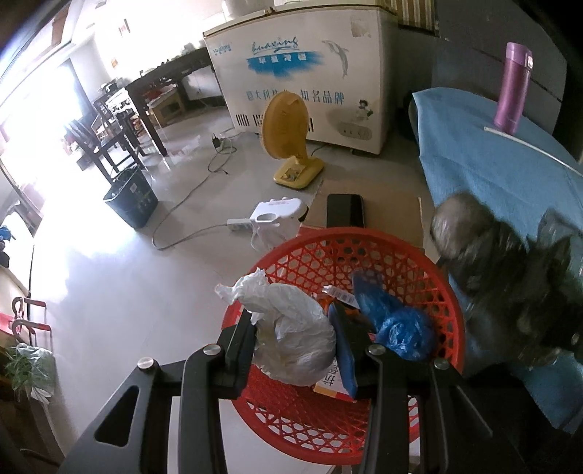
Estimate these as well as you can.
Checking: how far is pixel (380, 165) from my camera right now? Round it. 106 cm.
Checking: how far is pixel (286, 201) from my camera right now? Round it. 74 cm.
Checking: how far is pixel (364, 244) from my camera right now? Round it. 24 cm.
